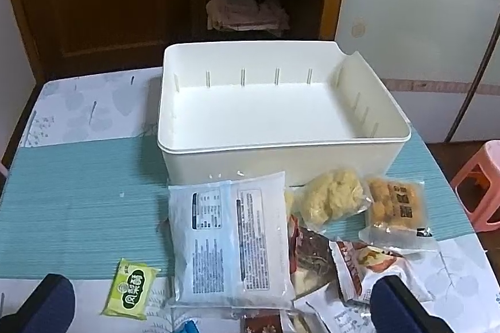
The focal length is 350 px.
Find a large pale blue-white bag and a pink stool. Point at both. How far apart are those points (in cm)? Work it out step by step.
Large pale blue-white bag: pixel (229, 243), depth ≈ 35.0 cm
Pink stool: pixel (493, 185), depth ≈ 98.4 cm
Difference across the image ≈ 98.3 cm
Depth difference = 98.4 - 35.0 = 63.4 cm
Straight-line distance = √(difference across the image² + depth difference²) = √(98.3² + 63.4²) = 117.0 cm
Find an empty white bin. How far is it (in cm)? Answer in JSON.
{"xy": [281, 145], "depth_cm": 38.6}
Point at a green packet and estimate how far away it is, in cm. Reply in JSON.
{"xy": [132, 289], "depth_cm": 35.0}
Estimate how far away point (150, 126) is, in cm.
54.2
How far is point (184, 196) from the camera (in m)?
0.38
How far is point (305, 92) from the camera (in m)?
0.59
